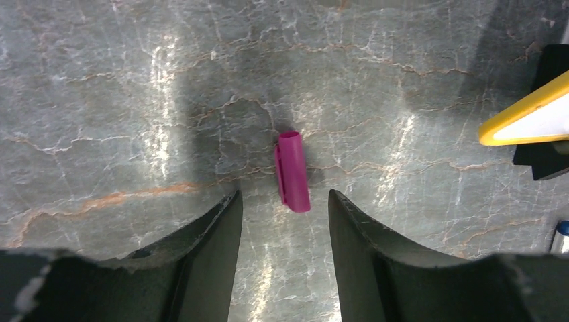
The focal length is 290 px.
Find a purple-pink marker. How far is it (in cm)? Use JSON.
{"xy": [289, 152], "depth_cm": 14.0}
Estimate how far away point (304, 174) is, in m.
0.146
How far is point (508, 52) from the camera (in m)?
0.154
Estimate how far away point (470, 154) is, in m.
0.174
